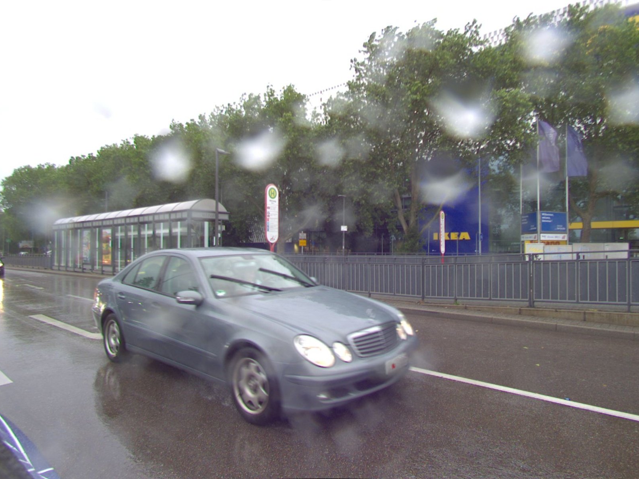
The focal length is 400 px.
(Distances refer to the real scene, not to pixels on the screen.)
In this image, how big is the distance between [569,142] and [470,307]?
28.9 meters

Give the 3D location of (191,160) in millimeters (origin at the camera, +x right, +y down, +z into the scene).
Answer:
(-12417, -7465, 39064)

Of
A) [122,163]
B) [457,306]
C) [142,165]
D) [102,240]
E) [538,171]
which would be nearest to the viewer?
[457,306]

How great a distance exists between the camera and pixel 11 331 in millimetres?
7293

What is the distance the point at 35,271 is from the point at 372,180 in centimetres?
2422

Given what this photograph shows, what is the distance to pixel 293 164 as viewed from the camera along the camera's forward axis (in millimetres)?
42618

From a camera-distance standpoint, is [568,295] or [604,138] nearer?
[568,295]

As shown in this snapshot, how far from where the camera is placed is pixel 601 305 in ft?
21.6

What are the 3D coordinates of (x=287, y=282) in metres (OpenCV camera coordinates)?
(-0.41, 0.54, 5.24)

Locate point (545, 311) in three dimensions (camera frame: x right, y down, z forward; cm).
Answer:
(391, 121, 680)

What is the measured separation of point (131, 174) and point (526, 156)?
165ft

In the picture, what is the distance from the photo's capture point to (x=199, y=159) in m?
40.5

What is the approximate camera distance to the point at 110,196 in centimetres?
6020

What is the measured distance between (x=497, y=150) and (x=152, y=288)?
29211 millimetres

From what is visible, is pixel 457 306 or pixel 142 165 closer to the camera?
pixel 457 306

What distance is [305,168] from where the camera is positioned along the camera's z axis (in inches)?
1783

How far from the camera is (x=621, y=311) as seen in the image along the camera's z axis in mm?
6158

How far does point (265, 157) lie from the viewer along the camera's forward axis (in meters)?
37.8

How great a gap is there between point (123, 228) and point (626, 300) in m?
23.0

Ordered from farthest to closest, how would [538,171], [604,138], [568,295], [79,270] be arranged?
[538,171] > [604,138] > [79,270] > [568,295]

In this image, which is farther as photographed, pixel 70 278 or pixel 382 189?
pixel 382 189

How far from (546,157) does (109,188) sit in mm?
57015

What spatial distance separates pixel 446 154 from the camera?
1070 inches
